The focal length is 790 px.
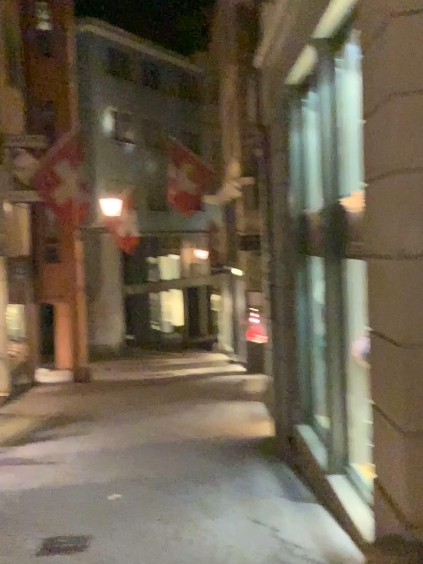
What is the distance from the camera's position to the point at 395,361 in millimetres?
4400

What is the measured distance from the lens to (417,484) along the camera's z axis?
4.31 meters

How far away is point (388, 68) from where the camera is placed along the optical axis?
4.18m

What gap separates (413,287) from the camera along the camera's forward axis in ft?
14.0

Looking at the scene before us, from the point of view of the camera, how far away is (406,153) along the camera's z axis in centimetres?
419
